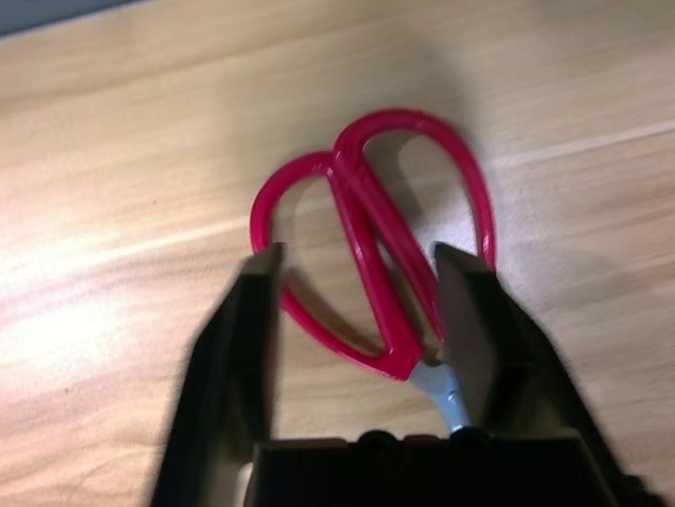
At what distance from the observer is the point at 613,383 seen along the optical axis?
0.162 meters

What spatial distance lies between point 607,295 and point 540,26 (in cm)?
10.1

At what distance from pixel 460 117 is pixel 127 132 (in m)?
0.127

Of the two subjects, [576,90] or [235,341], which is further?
[576,90]

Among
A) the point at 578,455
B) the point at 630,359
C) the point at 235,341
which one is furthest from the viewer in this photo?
the point at 630,359

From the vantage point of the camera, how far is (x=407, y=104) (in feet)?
0.560

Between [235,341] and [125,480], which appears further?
[125,480]

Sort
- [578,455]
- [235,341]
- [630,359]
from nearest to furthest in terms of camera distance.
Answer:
1. [578,455]
2. [235,341]
3. [630,359]

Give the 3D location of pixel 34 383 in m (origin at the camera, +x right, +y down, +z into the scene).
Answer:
(-0.119, 0.051, 0.184)

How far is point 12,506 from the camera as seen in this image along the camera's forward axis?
0.185 m

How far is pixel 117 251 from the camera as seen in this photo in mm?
181

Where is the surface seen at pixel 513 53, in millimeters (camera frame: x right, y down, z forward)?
(65, -75, 171)

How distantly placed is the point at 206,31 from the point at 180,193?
0.063m

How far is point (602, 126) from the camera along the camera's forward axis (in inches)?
6.48

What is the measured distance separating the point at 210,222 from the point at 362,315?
0.220 feet

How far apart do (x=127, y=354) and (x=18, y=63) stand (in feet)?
0.406

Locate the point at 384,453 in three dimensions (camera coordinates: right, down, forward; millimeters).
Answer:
(6, 27, 64)

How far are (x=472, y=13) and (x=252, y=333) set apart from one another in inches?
5.81

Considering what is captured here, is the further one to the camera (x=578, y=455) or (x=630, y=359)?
(x=630, y=359)

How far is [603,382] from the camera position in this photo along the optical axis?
6.40 inches

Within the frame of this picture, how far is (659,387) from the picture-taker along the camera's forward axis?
6.29 inches

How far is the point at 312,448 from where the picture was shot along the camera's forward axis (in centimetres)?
6.4

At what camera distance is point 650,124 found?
6.40 inches
